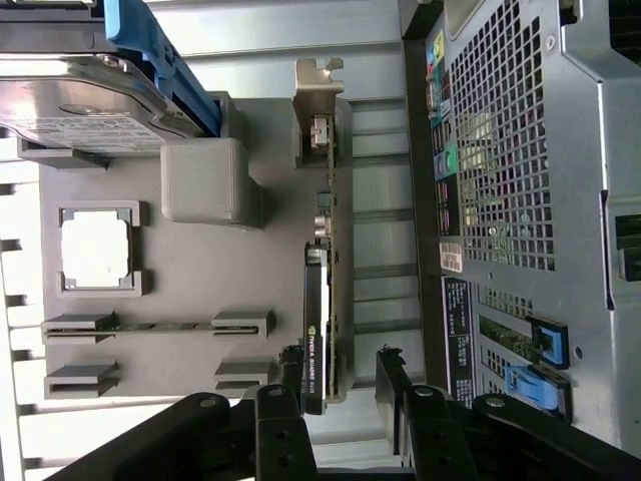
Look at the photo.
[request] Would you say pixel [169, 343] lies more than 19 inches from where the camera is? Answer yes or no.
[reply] No.
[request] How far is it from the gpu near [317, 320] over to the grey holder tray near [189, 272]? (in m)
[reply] 0.117
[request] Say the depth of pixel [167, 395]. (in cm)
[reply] 27.8
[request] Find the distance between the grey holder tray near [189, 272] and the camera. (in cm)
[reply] 27.6
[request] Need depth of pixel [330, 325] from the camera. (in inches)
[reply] 8.1
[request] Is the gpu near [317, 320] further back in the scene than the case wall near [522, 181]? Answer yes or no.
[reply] Yes.
